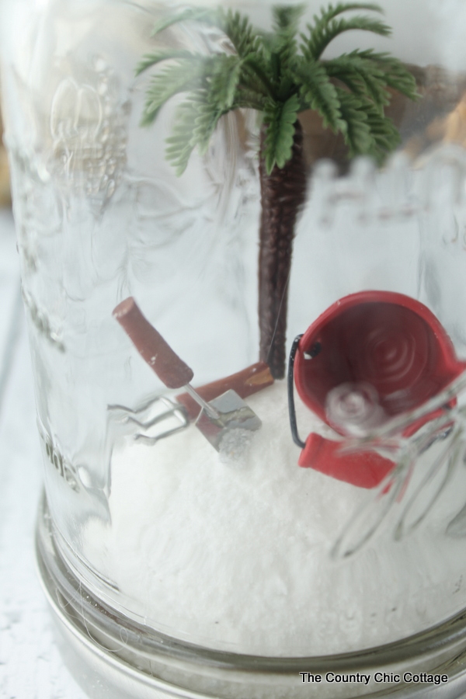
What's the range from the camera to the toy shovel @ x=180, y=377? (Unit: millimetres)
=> 198mm
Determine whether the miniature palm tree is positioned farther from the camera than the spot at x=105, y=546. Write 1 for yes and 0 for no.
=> 0
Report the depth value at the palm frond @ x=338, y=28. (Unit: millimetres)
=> 174mm
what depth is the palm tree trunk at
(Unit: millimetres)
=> 199mm
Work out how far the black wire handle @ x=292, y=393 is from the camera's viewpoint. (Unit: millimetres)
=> 199mm
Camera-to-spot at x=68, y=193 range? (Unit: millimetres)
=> 201mm
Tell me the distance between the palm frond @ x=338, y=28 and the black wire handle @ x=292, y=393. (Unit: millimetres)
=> 67mm
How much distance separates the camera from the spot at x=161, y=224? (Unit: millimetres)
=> 203mm
